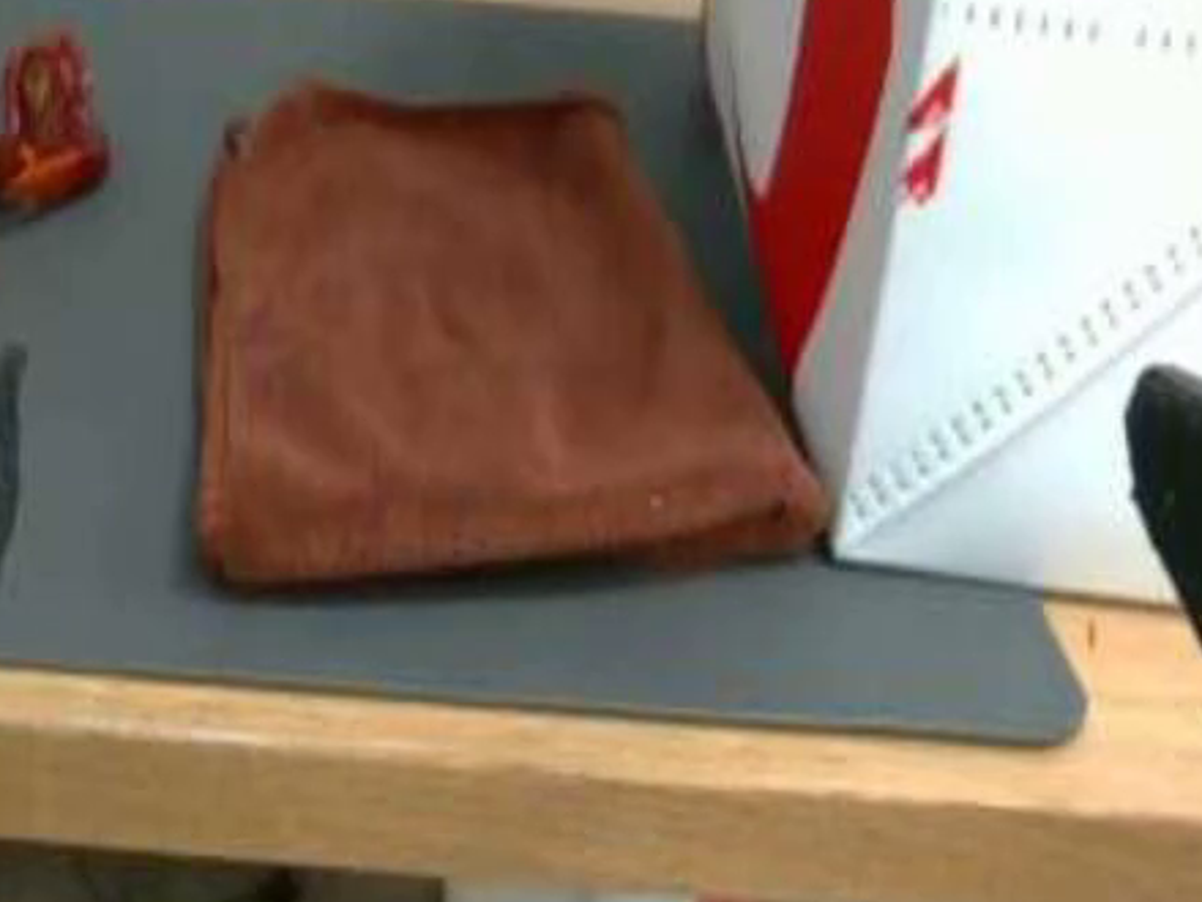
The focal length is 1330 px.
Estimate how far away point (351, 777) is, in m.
0.26
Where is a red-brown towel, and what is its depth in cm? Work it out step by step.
Position in the image: (468, 353)
Endpoints: (203, 334), (728, 334)
Apparent span = 728 - 203 = 525 px
True span: about 13.6 cm
Distance = focal length * true span / apparent span = 1330 * 13.6 / 525 = 34.5 cm
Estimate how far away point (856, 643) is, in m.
0.29
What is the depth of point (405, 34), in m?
0.60
